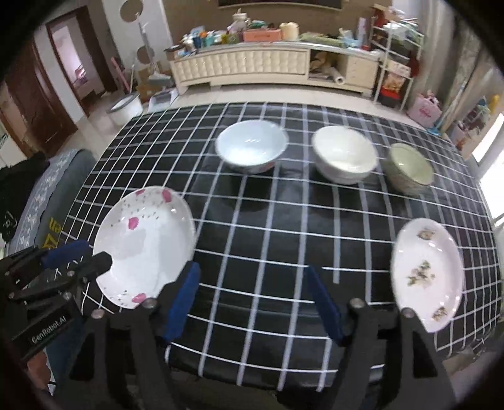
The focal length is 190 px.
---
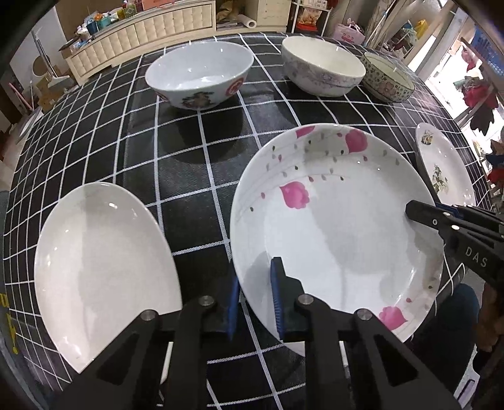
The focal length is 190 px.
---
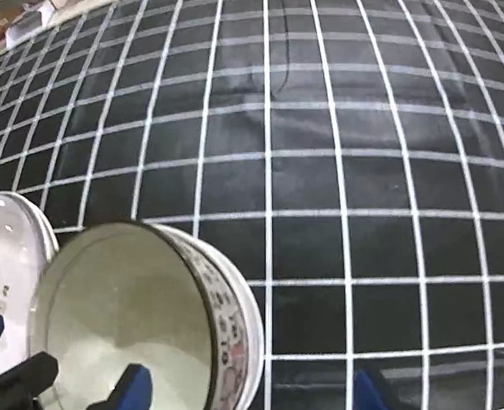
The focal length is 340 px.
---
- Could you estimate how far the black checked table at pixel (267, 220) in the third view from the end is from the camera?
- ~28.3 cm.
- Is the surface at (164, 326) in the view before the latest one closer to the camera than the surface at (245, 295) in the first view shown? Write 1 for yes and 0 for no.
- 1
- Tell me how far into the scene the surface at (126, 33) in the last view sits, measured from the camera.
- ~35.6 cm.
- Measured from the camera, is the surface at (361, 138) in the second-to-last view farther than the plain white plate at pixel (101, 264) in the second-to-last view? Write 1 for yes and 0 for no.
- 1
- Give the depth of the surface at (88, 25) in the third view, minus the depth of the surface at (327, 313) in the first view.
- 31.1 cm.
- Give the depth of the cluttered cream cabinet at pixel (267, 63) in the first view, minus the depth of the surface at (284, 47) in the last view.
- 87.8 cm.
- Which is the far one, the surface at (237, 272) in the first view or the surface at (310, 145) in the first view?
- The surface at (310, 145) in the first view.
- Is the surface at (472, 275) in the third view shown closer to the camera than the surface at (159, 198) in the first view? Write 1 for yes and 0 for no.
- 1
